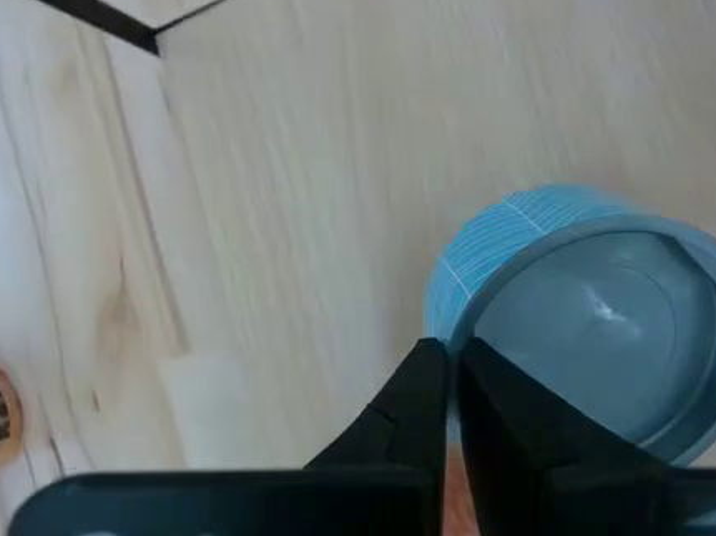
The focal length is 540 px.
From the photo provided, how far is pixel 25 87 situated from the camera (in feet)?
0.970

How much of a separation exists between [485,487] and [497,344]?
0.143 ft

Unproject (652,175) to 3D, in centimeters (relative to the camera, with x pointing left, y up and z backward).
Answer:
(-10.5, 3.3, -18.3)

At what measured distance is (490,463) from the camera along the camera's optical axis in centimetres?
7.8

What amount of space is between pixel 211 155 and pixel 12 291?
0.474 feet

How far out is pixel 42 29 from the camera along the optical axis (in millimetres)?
291

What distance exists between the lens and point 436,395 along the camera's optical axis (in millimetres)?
78

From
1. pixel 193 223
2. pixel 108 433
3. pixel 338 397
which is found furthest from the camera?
pixel 108 433

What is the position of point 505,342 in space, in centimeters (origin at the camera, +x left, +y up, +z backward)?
(-3.4, -1.7, -12.0)

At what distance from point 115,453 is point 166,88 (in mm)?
184

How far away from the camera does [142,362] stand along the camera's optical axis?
27.3 centimetres

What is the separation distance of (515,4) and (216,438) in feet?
0.748

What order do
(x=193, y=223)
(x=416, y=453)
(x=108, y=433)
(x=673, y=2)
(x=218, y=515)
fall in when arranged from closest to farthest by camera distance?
(x=218, y=515)
(x=416, y=453)
(x=673, y=2)
(x=193, y=223)
(x=108, y=433)

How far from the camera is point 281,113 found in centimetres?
23.7

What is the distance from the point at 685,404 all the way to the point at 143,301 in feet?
0.774

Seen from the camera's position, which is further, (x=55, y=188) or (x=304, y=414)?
(x=55, y=188)

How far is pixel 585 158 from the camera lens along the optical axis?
0.627 ft

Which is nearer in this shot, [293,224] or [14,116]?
[293,224]

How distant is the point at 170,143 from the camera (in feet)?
0.854

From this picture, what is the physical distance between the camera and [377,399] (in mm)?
78

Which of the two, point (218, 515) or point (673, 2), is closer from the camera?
point (218, 515)

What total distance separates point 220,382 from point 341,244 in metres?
0.090

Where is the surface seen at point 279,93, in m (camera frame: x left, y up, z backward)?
(0.033, 0.076, -0.236)
